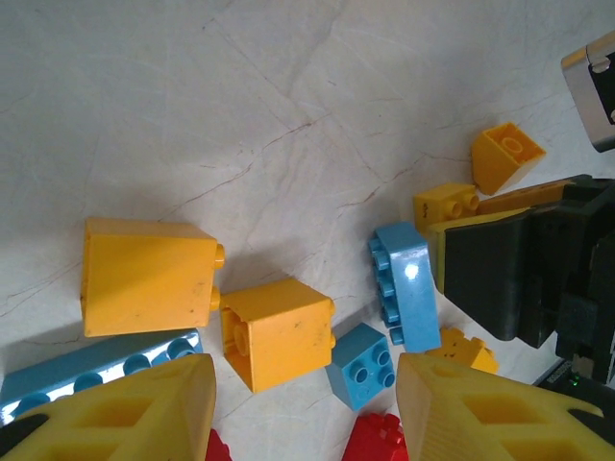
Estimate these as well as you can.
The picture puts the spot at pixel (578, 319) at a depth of 0.137 metres.
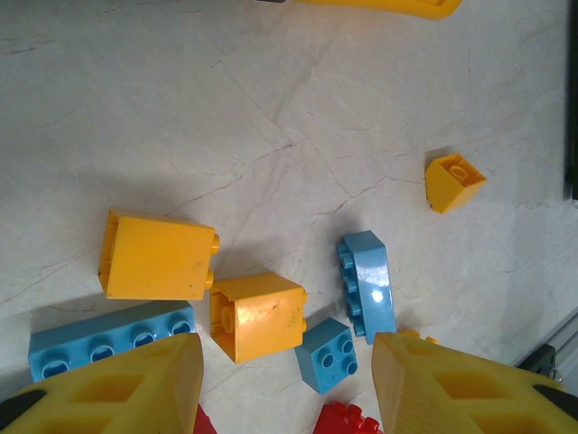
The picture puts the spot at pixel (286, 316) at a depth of 0.177 metres.
